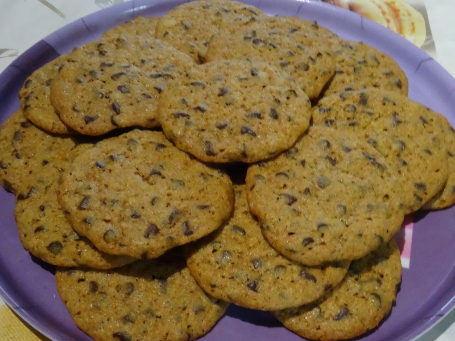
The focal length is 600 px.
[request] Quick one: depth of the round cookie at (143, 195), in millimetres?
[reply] 318
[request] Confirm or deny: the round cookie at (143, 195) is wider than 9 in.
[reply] nope
